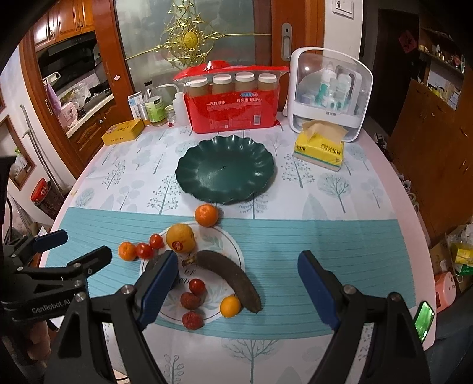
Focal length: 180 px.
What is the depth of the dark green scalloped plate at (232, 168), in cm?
44.2
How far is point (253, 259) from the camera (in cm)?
31.4
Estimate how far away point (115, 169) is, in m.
0.502
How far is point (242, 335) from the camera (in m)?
0.233
